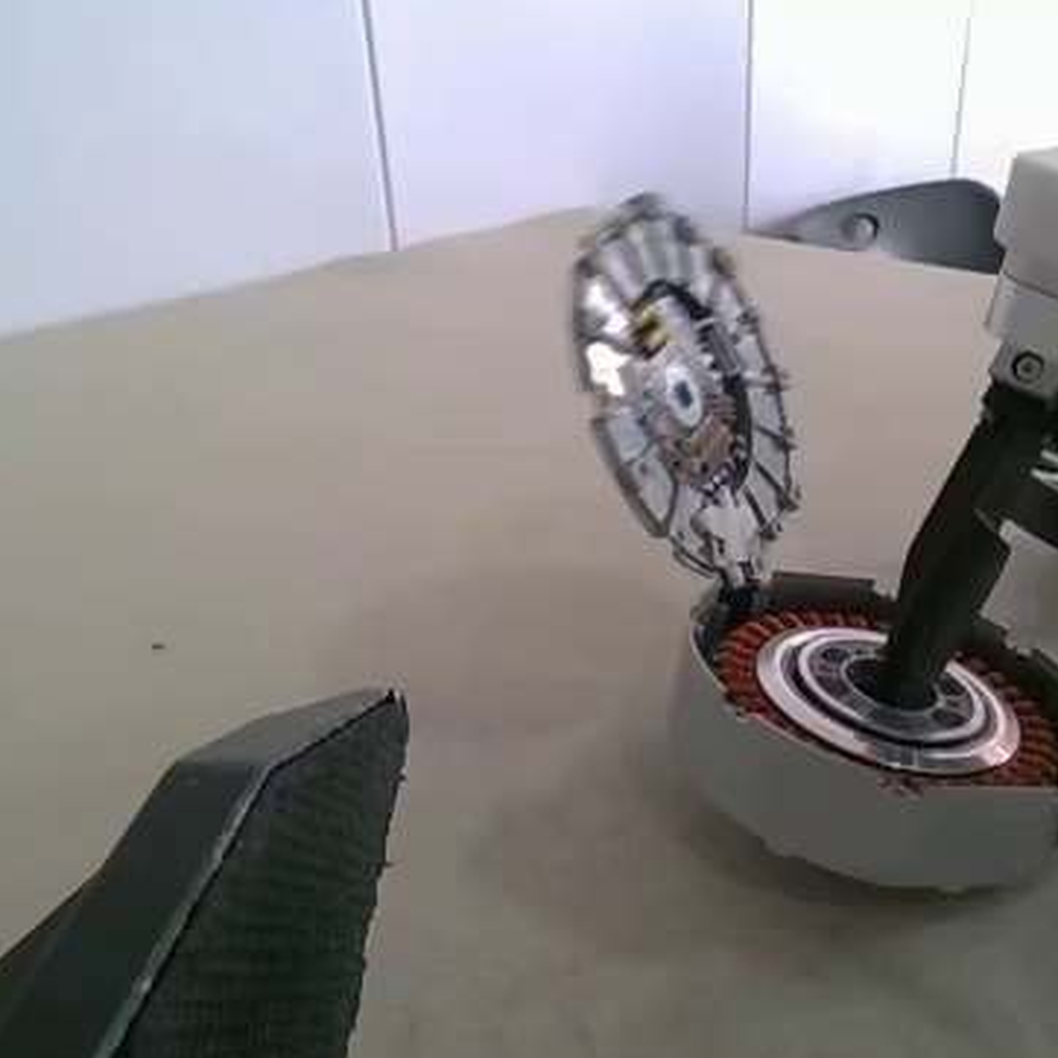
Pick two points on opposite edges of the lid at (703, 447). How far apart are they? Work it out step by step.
Actual size ≈ 8.4 cm
Endpoints: (612, 213), (754, 578)
Apparent size = √((754 - 612)² + (578 - 213)²) = 392 px
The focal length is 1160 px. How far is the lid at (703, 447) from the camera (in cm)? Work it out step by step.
Depth = focal length × actual size / apparent size = 1160 × 8.4 / 392 = 24.9 cm
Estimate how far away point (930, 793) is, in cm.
21.1
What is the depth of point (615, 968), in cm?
21.6
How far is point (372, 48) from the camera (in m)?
0.719
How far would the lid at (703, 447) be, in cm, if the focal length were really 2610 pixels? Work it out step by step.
Depth = focal length × actual size / apparent size = 2610 × 8.4 / 392 = 55.9 cm
